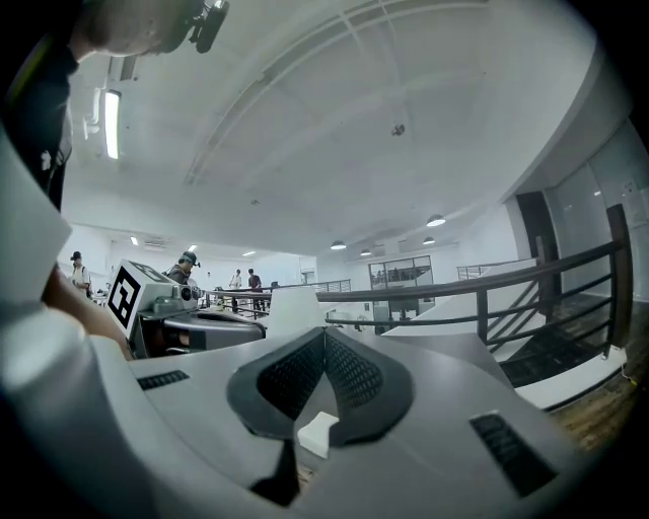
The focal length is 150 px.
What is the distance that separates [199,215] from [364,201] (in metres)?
5.29

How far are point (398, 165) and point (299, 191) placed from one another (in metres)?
2.68

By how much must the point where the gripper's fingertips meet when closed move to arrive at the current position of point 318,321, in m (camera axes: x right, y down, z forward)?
(-0.014, 0.170, 0.377)

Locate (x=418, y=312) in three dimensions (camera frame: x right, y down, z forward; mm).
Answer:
(4989, 3147, 7247)

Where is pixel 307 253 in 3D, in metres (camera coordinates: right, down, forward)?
(-0.788, -0.013, 6.880)

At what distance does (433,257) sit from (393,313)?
3.57 m

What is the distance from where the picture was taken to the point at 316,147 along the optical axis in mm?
2743

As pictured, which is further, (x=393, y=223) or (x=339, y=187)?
(x=393, y=223)

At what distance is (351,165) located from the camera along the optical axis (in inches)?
131.55

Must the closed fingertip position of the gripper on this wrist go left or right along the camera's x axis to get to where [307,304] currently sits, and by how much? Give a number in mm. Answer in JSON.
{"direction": "left", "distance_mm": 52}

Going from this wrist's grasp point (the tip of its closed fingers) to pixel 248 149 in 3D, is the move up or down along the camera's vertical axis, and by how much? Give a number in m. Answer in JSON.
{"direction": "up", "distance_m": 2.113}

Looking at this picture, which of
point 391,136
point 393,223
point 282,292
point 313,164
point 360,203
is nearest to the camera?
point 282,292

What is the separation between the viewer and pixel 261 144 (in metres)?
2.46

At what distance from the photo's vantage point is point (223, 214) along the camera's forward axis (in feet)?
13.94

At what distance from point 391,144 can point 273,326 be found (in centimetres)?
373.9

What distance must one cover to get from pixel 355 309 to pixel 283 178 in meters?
7.01

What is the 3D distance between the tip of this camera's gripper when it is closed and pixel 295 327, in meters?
0.38

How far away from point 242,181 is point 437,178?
5.35 meters

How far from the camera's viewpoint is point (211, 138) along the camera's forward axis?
1.84 metres

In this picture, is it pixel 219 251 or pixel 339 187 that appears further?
pixel 219 251

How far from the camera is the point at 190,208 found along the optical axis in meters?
3.55

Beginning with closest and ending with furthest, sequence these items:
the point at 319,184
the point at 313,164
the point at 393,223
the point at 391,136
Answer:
the point at 391,136 → the point at 313,164 → the point at 319,184 → the point at 393,223

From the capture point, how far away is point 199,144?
1866mm

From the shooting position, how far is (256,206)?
4.39m

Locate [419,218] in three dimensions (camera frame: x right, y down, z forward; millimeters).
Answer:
(3844, -1464, 5653)

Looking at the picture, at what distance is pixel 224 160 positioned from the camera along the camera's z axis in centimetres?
259.1

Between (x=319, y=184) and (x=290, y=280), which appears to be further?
(x=290, y=280)
